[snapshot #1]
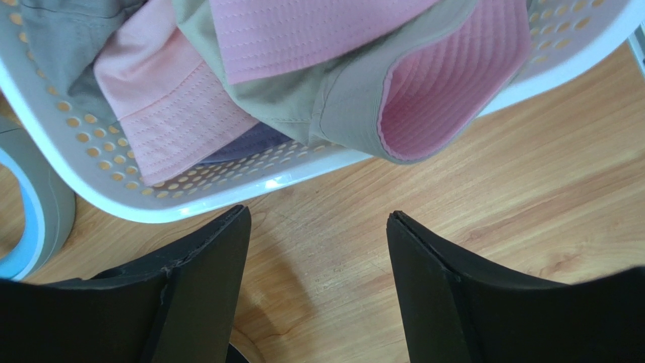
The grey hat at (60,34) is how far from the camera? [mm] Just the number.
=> 193
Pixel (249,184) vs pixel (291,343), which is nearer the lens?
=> pixel (249,184)
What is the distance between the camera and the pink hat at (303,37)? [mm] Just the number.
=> 174
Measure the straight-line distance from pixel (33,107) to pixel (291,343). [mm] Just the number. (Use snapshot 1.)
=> 288
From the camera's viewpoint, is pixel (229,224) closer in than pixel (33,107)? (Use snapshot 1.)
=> yes
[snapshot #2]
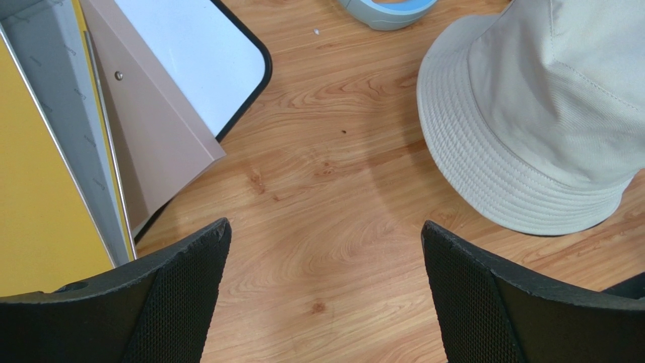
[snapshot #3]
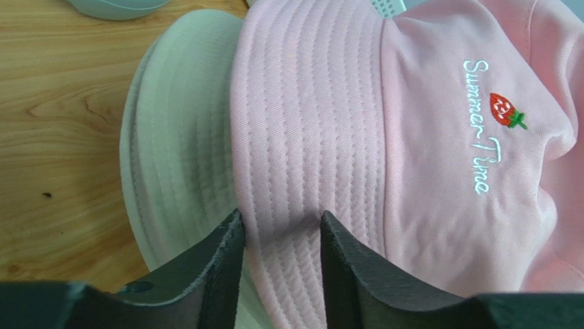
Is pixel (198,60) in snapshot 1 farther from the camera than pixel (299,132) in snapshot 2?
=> no
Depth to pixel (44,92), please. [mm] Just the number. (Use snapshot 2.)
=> 289
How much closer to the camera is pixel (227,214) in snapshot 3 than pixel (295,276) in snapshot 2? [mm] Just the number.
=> 243
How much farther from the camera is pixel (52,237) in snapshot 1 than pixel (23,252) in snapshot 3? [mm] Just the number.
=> 70
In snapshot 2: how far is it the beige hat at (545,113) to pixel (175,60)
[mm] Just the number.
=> 315
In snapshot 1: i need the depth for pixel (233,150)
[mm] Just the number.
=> 226
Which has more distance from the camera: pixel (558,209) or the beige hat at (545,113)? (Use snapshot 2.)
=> pixel (558,209)
